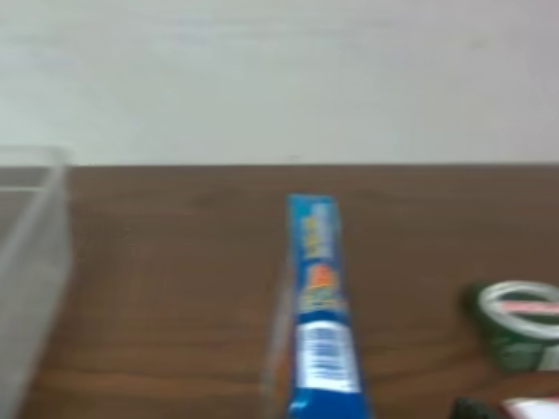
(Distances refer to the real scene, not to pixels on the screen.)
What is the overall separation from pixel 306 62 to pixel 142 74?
0.549 ft

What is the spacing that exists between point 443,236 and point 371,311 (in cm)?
13.7

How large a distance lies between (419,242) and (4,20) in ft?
1.478

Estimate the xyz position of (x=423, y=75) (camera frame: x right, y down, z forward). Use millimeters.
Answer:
(141, -135, 596)

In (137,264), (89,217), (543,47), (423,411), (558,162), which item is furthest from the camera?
(558,162)

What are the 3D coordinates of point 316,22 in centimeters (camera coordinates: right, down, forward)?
(3.3, -18.2, 55.6)

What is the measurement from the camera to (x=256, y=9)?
0.541 m

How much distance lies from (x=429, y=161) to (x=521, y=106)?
0.102m

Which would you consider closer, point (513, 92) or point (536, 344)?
point (536, 344)

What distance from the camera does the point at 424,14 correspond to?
568 millimetres

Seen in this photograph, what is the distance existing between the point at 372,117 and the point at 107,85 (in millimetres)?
283

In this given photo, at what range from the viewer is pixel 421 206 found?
0.562 m

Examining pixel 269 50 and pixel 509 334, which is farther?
pixel 269 50

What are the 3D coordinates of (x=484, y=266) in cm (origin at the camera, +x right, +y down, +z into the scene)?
(16.2, 4.7, 47.3)

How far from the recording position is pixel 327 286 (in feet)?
0.797

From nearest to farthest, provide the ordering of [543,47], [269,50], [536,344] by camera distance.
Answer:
[536,344] < [269,50] < [543,47]

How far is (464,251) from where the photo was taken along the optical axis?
0.492m

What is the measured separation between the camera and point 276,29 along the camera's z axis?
0.553 meters

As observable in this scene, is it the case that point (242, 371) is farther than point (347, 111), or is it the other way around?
point (347, 111)

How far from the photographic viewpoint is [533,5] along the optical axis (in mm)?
579

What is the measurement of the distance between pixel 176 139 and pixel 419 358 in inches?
13.77

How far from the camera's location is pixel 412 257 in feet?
1.560

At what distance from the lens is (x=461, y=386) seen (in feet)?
1.138
